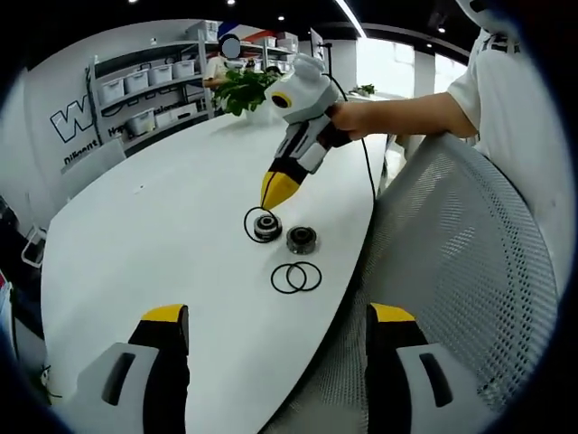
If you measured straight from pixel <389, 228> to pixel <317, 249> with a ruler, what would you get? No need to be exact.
12 cm.
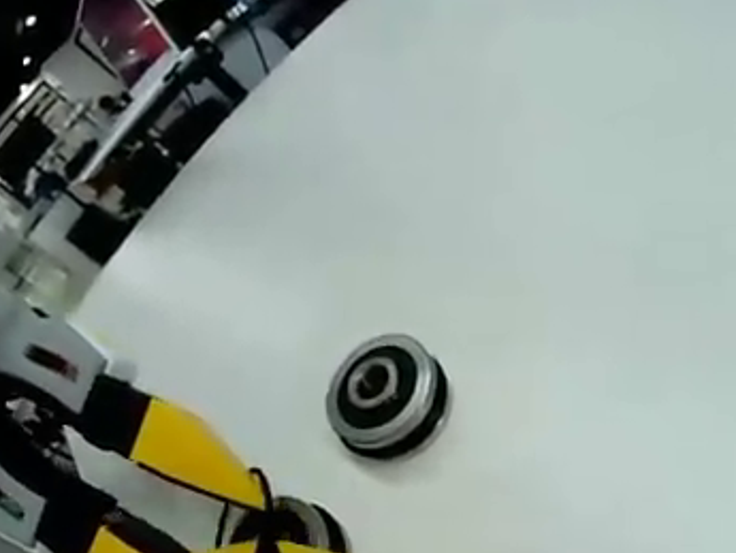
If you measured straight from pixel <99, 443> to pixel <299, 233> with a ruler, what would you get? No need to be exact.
19 cm.
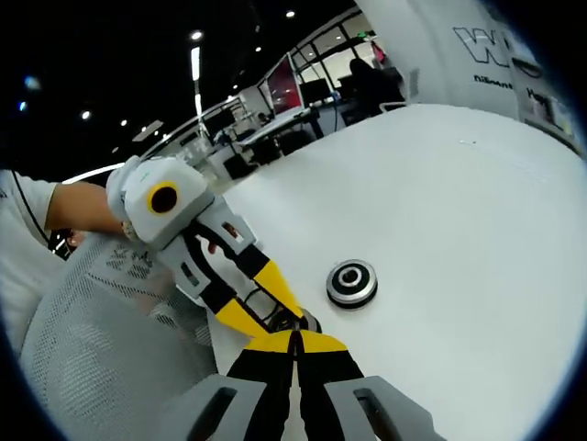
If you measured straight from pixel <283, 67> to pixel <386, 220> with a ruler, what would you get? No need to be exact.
73 cm.
